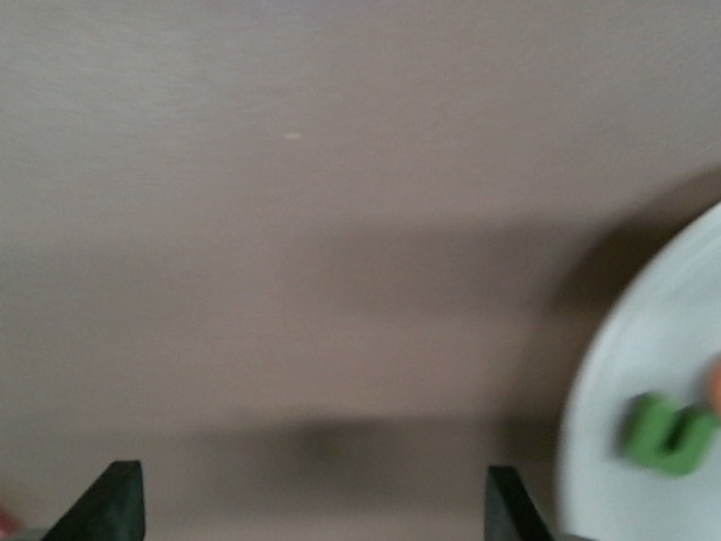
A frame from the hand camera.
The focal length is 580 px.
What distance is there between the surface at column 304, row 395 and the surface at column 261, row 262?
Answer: I get 1.9 inches.
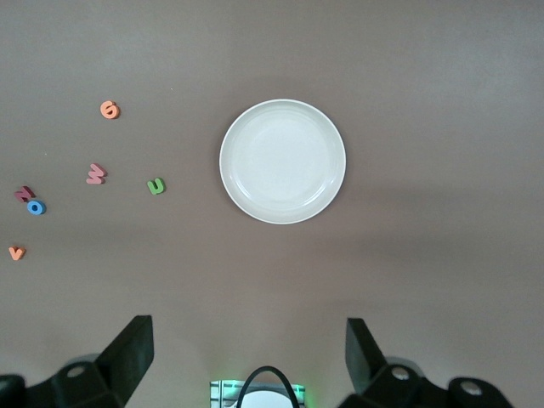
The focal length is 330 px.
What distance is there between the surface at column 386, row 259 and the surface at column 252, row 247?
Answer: I get 9.4 inches.
